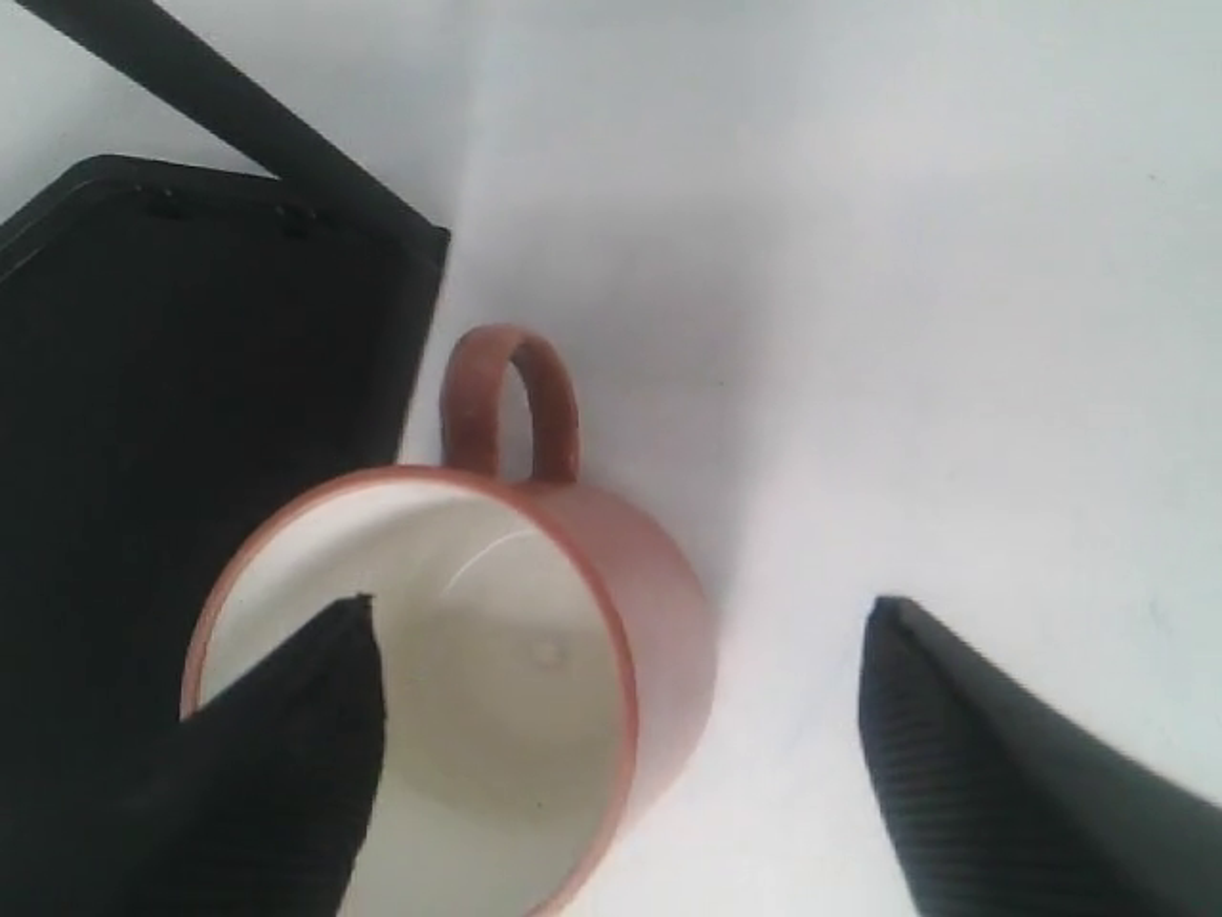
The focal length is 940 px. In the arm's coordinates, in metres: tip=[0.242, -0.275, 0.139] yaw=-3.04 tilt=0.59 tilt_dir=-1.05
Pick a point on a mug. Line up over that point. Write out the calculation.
Mug: at (659, 612)
Going straight down, the gripper lands at: (739, 625)
Error right in the image ≈ -0.009 m
Error up in the image ≈ 0.005 m
Image right, in the arm's axes = (cos(yaw), sin(yaw)) = (cos(-3.04), sin(-3.04)) = (-0.995, -0.101)
Image up, in the arm's axes = (-sin(yaw), cos(yaw)) = (0.101, -0.995)
Move = error right · image right + error up · image up = -0.009 · (-0.995, -0.101) + 0.005 · (0.101, -0.995) = (0.009, -0.004) m
New position = tip + move = (0.242, -0.275) + (0.009, -0.004) = (0.251, -0.279) m
Length of the move = √(0.009² + (-0.004)²) = 0.010 m
Lined up already (within 0.02 m)? 0.010 < 0.02, so yes
